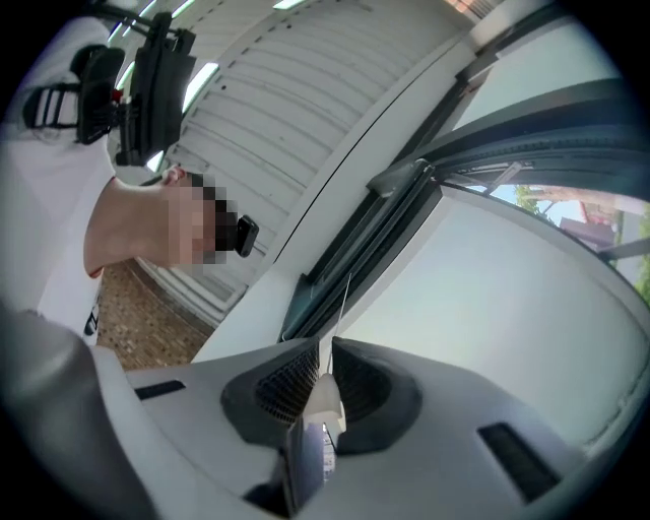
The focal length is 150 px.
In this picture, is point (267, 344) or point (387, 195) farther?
point (387, 195)

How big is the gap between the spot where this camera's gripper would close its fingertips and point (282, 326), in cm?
71.2

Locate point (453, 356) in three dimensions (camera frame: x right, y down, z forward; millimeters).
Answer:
(288, 212, 249)

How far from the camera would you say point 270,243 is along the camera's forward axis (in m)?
1.535

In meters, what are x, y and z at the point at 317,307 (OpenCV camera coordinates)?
(-0.025, 0.163, 0.541)

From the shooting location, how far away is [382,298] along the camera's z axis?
1.539 feet

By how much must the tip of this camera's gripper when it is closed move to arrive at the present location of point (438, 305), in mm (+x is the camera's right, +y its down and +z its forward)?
(295, 56, 222)

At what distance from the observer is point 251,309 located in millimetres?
699

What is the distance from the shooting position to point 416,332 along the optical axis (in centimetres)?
34.3

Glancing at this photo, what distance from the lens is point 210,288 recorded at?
1.586 meters

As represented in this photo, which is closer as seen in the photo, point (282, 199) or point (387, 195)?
point (387, 195)

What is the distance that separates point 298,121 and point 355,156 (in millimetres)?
741

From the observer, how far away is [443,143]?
28.2 cm

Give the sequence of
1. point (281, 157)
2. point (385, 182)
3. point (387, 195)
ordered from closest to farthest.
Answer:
point (385, 182) < point (387, 195) < point (281, 157)

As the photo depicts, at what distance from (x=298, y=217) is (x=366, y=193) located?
23.06 inches

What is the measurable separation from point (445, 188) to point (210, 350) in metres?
0.930

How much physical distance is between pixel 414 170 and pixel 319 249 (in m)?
0.934

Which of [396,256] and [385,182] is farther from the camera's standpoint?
[385,182]

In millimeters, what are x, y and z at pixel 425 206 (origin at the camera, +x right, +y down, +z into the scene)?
(314, -173, 413)

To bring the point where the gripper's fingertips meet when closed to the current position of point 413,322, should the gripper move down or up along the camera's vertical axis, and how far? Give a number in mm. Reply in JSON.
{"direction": "down", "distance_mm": 108}

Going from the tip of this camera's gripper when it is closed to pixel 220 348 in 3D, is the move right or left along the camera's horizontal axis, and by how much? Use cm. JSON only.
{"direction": "left", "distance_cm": 36.4}

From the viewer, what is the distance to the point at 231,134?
1.149 meters

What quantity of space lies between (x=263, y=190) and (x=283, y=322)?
4.079 feet

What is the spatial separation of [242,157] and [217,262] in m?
1.177

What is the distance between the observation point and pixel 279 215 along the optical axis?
4.757 ft

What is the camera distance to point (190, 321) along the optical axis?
4.299 feet

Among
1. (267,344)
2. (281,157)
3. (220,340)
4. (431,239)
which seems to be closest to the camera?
(431,239)
